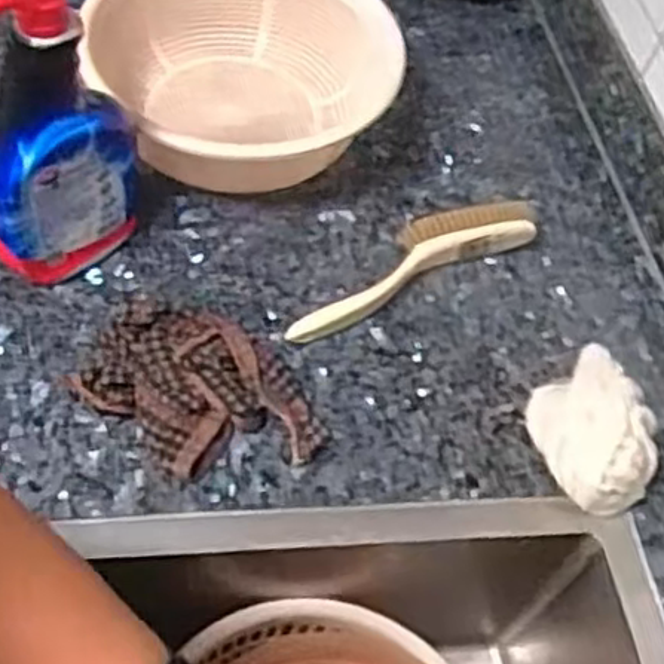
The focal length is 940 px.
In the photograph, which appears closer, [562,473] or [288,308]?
[562,473]

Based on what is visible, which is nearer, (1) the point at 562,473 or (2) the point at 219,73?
(1) the point at 562,473

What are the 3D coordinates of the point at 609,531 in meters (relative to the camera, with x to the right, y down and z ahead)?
(0.190, 0.138, 0.684)

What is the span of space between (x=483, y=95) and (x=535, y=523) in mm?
453

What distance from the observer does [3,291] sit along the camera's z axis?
725 millimetres

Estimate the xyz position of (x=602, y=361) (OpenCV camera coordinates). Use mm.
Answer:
(194, 21, 710)

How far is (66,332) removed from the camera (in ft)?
2.333

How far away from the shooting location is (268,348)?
2.354 feet

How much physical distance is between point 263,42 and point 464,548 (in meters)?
0.512

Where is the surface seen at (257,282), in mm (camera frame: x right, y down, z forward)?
(-61, -40, 763)

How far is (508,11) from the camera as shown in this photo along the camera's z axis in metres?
1.019

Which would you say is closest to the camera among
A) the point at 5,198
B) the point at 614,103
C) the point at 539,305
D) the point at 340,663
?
the point at 5,198

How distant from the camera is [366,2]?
907 millimetres

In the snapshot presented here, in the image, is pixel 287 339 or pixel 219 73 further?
pixel 219 73

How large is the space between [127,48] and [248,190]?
0.192 metres

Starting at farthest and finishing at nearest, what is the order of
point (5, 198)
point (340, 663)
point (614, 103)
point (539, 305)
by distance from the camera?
point (614, 103)
point (539, 305)
point (340, 663)
point (5, 198)

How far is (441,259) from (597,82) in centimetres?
26.8

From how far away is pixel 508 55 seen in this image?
3.245 feet

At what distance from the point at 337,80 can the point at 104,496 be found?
19.07 inches

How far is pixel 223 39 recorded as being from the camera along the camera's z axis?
89.7cm

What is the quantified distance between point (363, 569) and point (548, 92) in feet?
1.697

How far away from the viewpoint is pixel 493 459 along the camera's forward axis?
27.88 inches

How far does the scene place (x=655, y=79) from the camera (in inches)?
34.28
